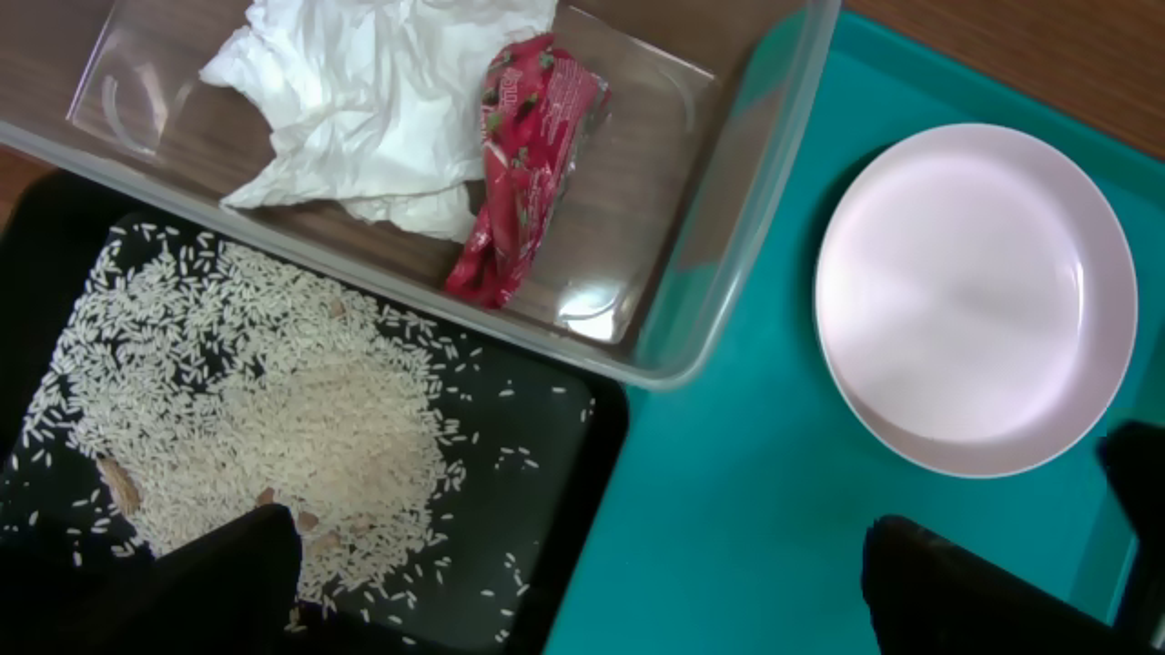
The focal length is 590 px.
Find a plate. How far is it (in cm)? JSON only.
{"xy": [976, 290], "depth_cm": 32.7}
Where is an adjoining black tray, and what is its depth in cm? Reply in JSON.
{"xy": [523, 508], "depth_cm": 29.9}
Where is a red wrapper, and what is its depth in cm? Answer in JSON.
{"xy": [543, 99], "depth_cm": 26.1}
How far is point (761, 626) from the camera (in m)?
0.312
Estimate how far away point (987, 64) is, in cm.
34.0
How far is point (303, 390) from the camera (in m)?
0.286
